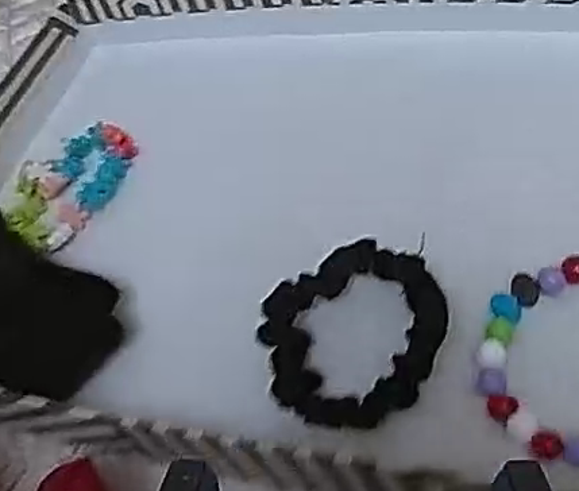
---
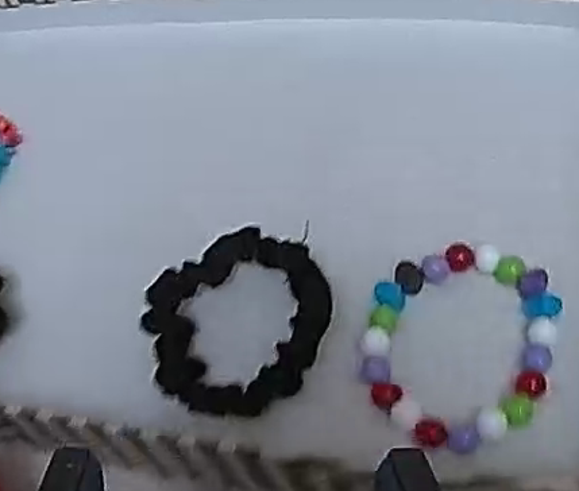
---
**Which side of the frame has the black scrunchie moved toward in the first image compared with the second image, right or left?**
right

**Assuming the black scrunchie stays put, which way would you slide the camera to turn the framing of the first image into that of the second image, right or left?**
right

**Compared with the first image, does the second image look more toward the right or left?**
right

